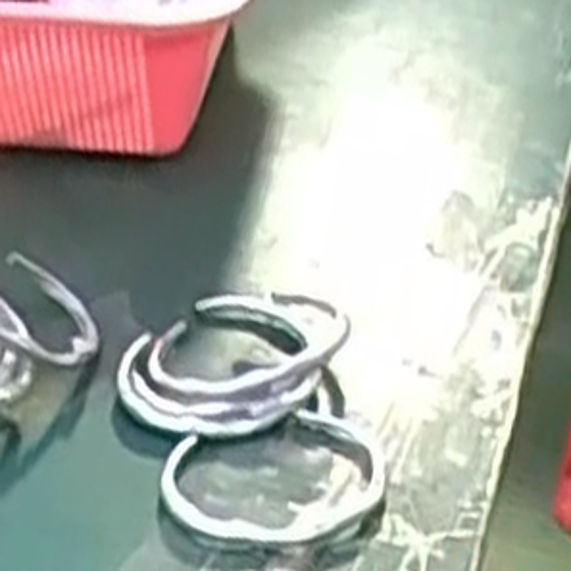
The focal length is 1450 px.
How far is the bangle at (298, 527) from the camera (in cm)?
43.6
